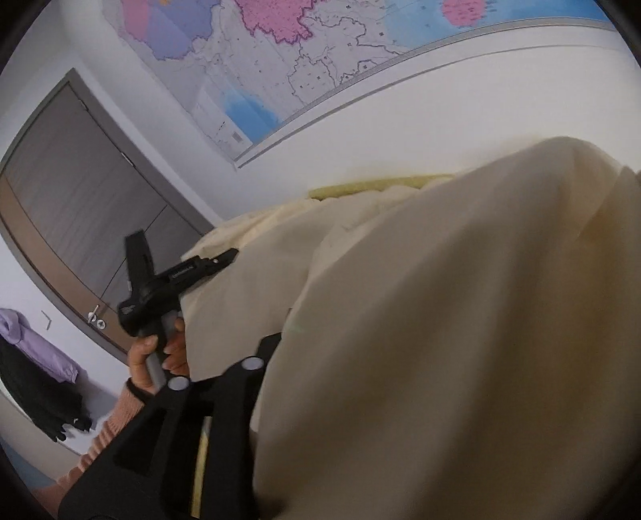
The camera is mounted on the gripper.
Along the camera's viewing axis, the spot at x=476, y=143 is 16 cm out.
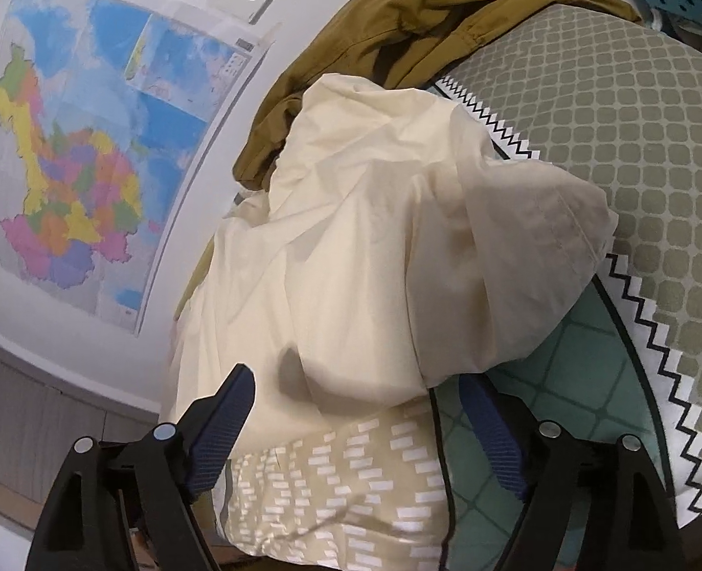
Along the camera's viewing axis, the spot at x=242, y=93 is 42 cm out.
